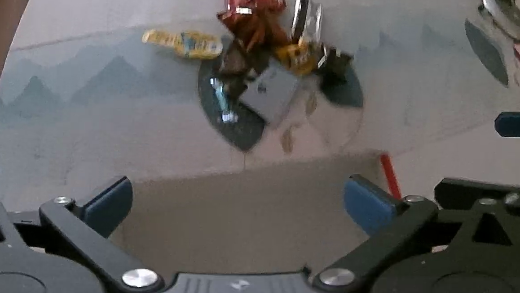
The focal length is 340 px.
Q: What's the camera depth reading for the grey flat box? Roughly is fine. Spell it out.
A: eighteen inches
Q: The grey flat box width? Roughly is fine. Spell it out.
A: two inches
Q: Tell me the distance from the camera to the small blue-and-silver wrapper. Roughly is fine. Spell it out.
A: eighteen inches
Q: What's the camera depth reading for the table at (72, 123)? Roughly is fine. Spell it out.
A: sixteen inches
